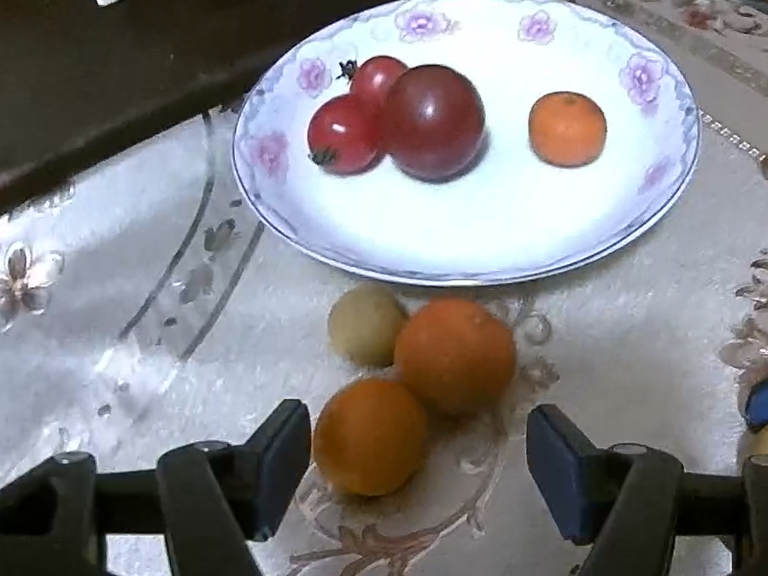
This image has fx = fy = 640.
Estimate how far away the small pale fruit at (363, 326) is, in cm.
20.0
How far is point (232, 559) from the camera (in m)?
0.070
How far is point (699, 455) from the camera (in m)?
0.173
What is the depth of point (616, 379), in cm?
19.4
